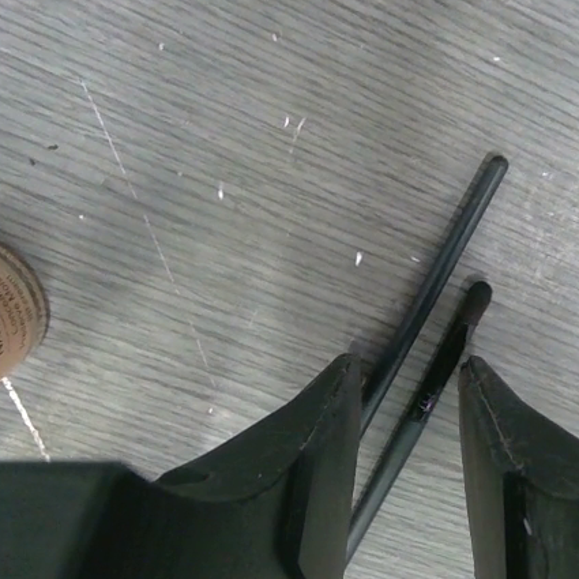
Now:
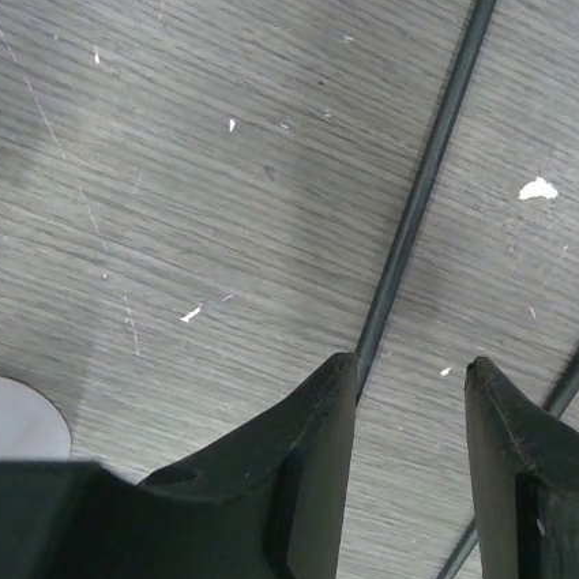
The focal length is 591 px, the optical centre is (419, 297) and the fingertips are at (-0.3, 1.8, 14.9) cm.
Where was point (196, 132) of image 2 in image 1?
[320, 267]
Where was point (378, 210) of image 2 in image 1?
[508, 343]
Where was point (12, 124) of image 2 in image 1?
[127, 260]
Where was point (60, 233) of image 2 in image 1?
[167, 368]
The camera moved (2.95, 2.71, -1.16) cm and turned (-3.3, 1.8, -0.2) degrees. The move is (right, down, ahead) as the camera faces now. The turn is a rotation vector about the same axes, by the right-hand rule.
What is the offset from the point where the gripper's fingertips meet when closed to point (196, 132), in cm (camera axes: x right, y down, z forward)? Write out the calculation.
Same point in image 1: (320, 267)
Lens distortion: small
Without the rotation = (320, 267) rotated by (3.3, -1.8, 0.2) degrees = (300, 232)
Disparity in x = 300 - 196 = 104 px
Pixels from centre = 300 - 419 = -119 px
Depth = (focal length · move right - pixels from centre · move ahead) / disparity = (591 · 2.95 - (-119) · (-1.16)) / 104 = (1743.45 - 138.04) / 104 = 1605.41 / 104 = 15.4 cm
Right of the camera = (x - centre x) · depth / focal length = (196 - 419) · 15.4 / 591 = -5.8 cm
Down from the camera = (y - centre y) · depth / focal length = (132 - 297) · 15.4 / 591 = -4.3 cm
Offset = (right, down, depth) - fingertips = (-5.8, -4.3, 15.4) - (-0.3, 1.8, 14.9) = (-5.5, -6.1, 0.5) cm
If I closed now, would that point be between the fingertips? no
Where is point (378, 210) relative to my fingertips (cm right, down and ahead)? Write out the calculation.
Same point in image 1: (508, 343)
Lens distortion: small
Without the rotation = (508, 343) rotated by (3.3, -1.8, 0.2) degrees = (489, 309)
Disparity in x = 489 - 378 = 111 px
Pixels from centre = 489 - 419 = 70 px
Depth = (focal length · move right - pixels from centre · move ahead) / disparity = (591 · 2.95 - 70 · (-1.16)) / 111 = (1743.45 - (-81.2)) / 111 = 1824.65 / 111 = 16.4 cm
Right of the camera = (x - centre x) · depth / focal length = (378 - 419) · 16.4 / 591 = -1.1 cm
Down from the camera = (y - centre y) · depth / focal length = (210 - 297) · 16.4 / 591 = -2.4 cm
Offset = (right, down, depth) - fingertips = (-1.1, -2.4, 16.4) - (-0.3, 1.8, 14.9) = (-0.8, -4.2, 1.5) cm
If I closed now, would that point be between the fingertips? no
